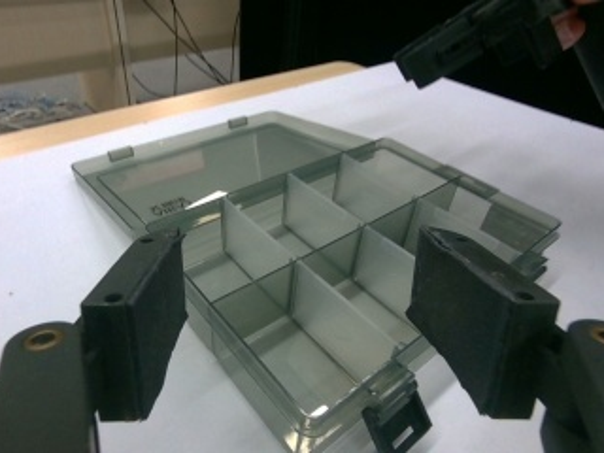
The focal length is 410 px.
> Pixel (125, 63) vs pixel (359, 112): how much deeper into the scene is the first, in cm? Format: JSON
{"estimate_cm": 102.2}
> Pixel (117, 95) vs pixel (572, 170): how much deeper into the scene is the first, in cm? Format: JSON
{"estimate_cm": 119.7}
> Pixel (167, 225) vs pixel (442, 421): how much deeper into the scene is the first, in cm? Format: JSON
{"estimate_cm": 2.8}
